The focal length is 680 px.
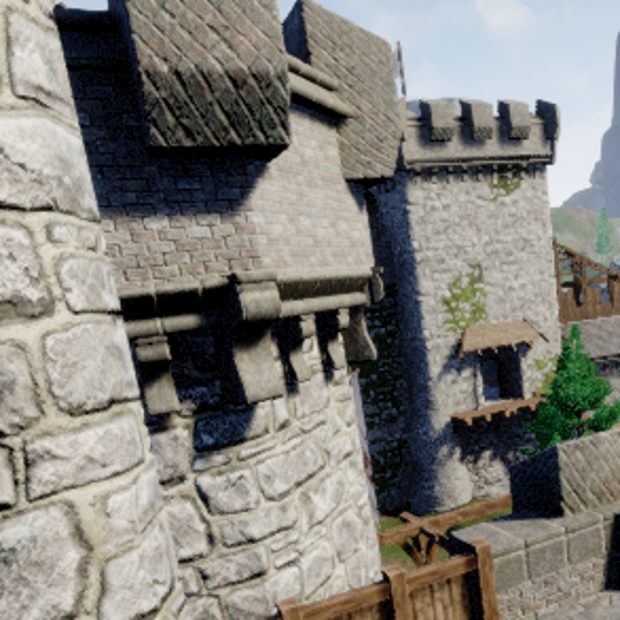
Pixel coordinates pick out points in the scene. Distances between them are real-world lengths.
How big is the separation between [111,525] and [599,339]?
45.8 meters

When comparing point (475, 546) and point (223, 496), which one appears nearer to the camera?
point (475, 546)

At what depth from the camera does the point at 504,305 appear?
40544 millimetres

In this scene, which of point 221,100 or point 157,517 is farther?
point 221,100

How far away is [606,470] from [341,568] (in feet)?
13.2

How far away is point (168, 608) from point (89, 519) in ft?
2.36

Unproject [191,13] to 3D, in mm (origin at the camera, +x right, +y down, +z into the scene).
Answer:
(-964, -2578, 7059)

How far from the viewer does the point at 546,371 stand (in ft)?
136

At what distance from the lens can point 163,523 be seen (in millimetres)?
3793

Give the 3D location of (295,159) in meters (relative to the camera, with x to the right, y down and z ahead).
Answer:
(-0.10, -1.74, 8.86)

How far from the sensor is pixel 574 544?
7.71 meters

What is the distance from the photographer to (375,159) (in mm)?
10149

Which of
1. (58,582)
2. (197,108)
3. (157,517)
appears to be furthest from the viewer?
(197,108)

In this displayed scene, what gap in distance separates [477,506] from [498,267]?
2461 centimetres

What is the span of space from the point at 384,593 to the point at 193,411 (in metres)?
2.98

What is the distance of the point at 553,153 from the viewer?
135 feet

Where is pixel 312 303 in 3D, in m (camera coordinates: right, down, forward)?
(0.08, -0.04, 8.97)

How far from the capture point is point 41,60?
3570 millimetres

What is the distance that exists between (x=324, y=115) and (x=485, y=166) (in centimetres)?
3273

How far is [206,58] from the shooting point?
7077 mm

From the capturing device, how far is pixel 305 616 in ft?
21.9

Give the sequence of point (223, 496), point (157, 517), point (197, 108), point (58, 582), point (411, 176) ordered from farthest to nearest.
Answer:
point (411, 176)
point (223, 496)
point (197, 108)
point (157, 517)
point (58, 582)

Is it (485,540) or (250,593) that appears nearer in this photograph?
(485,540)
